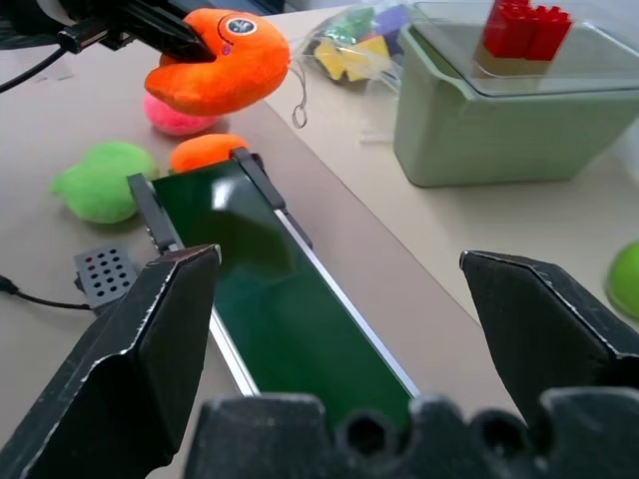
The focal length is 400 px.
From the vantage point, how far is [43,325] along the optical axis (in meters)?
0.312

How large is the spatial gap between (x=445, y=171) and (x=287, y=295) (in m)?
0.263

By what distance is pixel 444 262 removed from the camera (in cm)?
40.2

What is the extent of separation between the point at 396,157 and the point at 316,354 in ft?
1.094

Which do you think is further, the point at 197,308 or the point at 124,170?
the point at 124,170

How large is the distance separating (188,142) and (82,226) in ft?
0.444

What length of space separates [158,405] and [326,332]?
20.7 centimetres

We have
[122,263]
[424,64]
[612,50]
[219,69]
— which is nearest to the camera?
[219,69]

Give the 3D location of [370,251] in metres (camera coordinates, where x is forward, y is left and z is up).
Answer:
(0.404, -0.059, -0.015)

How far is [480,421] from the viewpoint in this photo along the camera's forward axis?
0.048 metres

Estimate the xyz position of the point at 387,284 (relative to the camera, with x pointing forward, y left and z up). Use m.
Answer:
(0.378, -0.072, -0.046)

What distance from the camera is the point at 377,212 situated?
443mm

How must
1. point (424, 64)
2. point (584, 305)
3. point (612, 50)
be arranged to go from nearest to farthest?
point (584, 305) → point (424, 64) → point (612, 50)

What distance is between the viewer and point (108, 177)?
368mm

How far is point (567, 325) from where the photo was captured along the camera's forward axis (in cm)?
6.4

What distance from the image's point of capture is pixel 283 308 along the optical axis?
27.2 centimetres

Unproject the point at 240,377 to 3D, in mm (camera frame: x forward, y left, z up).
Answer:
(235, 43, -84)

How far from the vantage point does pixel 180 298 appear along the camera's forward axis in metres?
0.072

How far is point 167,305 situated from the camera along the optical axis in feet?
0.218

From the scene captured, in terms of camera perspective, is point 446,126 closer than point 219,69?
No

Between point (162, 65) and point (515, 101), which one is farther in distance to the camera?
point (515, 101)

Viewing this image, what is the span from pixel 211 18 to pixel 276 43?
51 mm

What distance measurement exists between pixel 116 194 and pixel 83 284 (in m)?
0.098
